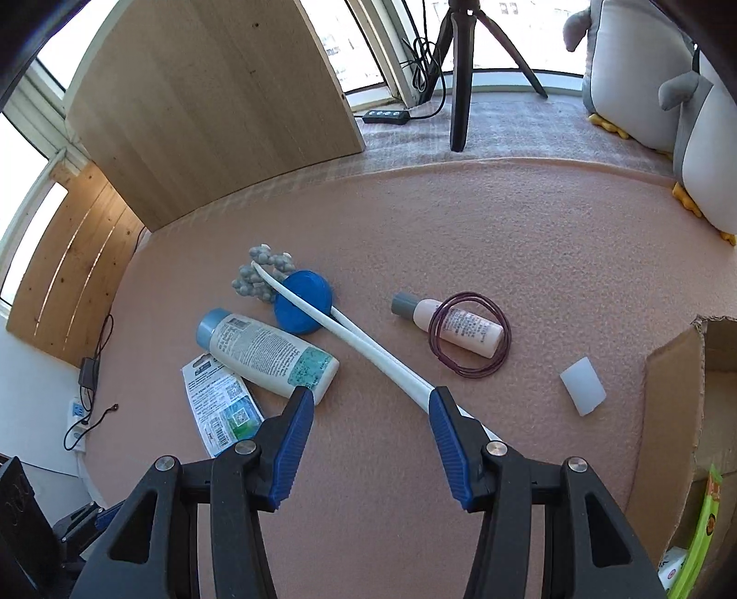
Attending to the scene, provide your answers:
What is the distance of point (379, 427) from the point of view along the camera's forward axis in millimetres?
171

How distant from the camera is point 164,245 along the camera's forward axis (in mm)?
432

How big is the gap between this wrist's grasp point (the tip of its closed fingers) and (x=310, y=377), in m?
0.063

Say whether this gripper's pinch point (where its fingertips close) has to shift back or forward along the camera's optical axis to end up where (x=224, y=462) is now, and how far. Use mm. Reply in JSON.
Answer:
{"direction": "back", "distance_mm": 63}

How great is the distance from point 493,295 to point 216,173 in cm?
41.8

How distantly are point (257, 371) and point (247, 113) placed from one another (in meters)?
0.311

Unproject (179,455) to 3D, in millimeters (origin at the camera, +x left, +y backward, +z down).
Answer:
(199, -224, 143)

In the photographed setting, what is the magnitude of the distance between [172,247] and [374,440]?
47.7cm

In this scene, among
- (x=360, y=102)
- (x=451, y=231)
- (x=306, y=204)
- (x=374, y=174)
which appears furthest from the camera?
(x=360, y=102)

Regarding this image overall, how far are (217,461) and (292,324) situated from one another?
5.95 inches

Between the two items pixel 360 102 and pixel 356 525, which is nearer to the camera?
pixel 356 525

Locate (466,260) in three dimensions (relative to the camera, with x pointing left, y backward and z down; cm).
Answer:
(-7.0, -19.4, -4.2)

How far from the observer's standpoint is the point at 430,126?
0.912ft

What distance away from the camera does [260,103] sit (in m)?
0.249

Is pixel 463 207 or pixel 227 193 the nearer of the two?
pixel 463 207

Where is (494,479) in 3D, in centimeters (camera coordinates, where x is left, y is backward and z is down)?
(-3.5, -6.5, 4.5)

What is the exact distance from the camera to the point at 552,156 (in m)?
0.201

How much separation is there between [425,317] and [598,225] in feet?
0.541

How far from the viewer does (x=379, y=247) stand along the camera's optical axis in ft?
0.744

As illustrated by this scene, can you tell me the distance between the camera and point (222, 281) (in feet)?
0.965

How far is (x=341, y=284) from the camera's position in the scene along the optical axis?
22.6 centimetres

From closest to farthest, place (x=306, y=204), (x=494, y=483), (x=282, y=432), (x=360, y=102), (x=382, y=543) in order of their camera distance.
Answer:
(x=494, y=483) → (x=282, y=432) → (x=382, y=543) → (x=306, y=204) → (x=360, y=102)

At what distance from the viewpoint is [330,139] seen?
28.7 centimetres

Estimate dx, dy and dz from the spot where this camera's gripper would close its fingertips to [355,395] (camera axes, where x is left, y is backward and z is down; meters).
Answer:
(0.011, -0.057, 0.014)

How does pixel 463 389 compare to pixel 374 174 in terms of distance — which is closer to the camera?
pixel 463 389

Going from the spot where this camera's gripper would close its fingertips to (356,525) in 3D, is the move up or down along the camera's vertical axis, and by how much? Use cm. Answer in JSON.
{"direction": "down", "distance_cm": 9.6}

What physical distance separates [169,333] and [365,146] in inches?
13.55
